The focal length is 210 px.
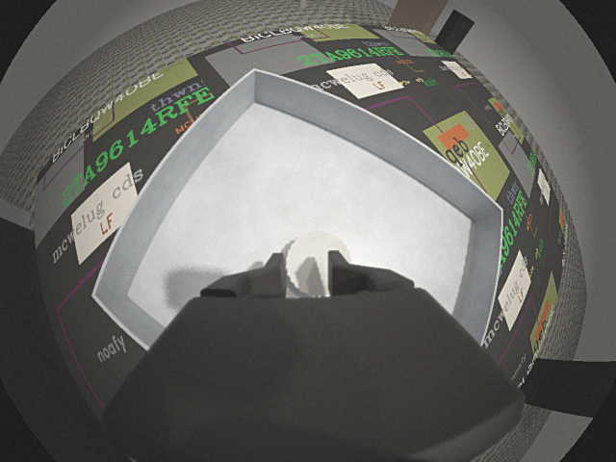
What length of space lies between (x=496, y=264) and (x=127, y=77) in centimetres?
246.9

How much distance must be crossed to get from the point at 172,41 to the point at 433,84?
2.524m

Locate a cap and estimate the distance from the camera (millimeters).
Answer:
(313,262), 134 millimeters

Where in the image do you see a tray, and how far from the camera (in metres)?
(289, 188), 0.166 metres

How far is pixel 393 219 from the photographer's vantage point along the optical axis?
0.172m

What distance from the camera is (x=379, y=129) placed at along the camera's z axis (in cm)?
15.9

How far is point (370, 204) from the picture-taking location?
0.564 ft

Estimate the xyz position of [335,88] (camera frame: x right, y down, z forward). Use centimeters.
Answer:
(3.3, -17.0, 21.2)

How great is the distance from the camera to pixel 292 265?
132mm

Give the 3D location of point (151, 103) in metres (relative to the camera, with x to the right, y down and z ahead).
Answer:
(-0.191, -0.155, 0.176)

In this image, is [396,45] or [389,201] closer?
[389,201]

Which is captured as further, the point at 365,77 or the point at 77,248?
the point at 365,77

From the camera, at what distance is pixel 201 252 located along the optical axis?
0.143 m

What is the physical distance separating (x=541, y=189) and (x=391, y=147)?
464mm

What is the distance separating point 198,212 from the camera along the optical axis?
0.493ft

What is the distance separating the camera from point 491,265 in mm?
143

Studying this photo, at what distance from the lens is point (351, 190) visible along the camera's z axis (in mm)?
173

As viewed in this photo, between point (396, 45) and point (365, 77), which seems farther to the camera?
point (396, 45)

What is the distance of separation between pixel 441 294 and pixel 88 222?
351 mm
